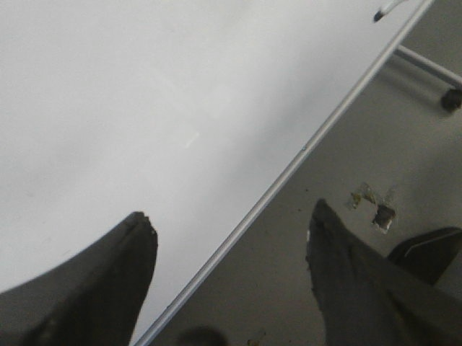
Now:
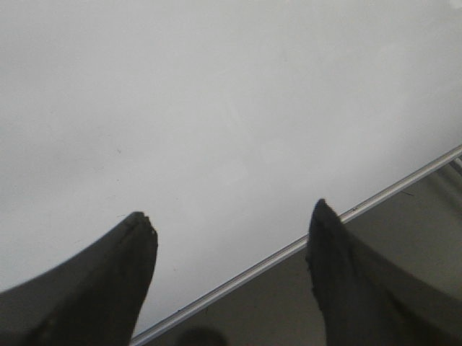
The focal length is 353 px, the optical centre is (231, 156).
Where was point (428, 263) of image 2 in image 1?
[391, 156]
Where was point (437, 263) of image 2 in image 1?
[399, 153]
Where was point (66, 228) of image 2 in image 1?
hidden
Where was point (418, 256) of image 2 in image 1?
[381, 153]
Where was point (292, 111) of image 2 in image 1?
[205, 81]
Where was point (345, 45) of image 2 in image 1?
out of view
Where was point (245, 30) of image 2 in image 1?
[115, 12]
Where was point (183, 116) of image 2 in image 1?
[84, 132]
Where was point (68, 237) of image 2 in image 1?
hidden
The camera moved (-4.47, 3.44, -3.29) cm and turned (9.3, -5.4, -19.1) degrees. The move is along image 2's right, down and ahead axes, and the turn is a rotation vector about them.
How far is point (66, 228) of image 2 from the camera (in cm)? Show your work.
Match in image 1: hidden, so can't triangulate
Estimated depth ≈ 34.8 cm
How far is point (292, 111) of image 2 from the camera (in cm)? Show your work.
Match in image 1: (205, 81)
Lens distortion: small
Without the rotation = (205, 81) rotated by (-9.3, 5.4, 19.1) degrees = (254, 140)
Disparity in x = 254 − 292 = -38 px
Pixels from centre = 254 − 231 = 23 px
Depth = (focal length × move right − pixels from centre × move ahead) ÷ disparity = (353 × (-4.47) − 23 × (-3.29)) ÷ (-38) = (-1577.91 − (-75.67)) ÷ (-38) = -1502.24 ÷ (-38) = 39.5 cm
